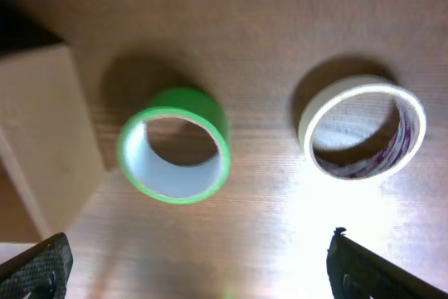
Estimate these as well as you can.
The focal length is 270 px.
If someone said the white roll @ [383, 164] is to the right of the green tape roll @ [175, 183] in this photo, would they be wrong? No
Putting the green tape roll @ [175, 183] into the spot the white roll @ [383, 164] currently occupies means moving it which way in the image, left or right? Right
